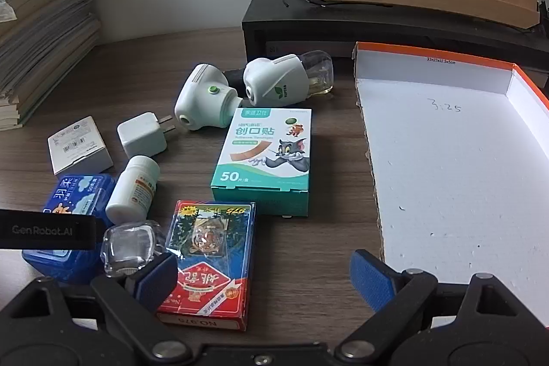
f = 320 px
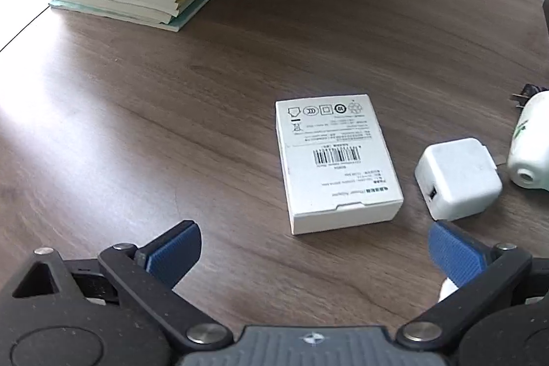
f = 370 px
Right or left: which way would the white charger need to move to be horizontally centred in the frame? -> left
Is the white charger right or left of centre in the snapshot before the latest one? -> left
